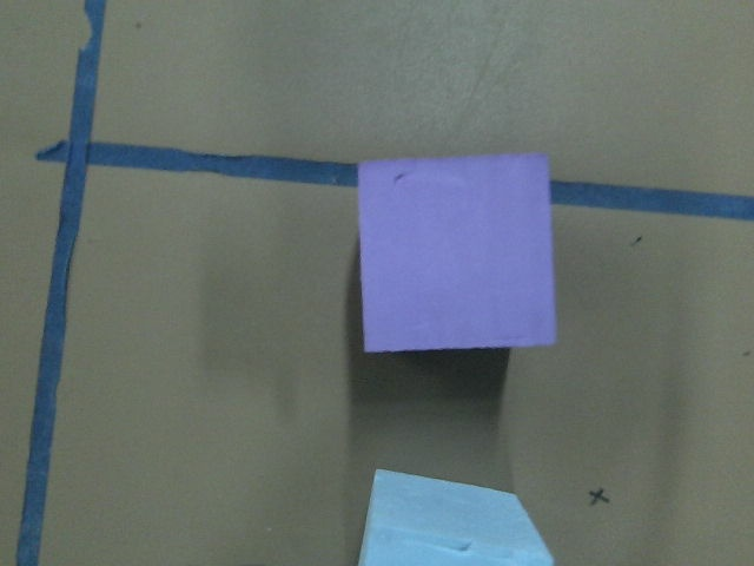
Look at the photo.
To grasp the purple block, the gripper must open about 59 mm.
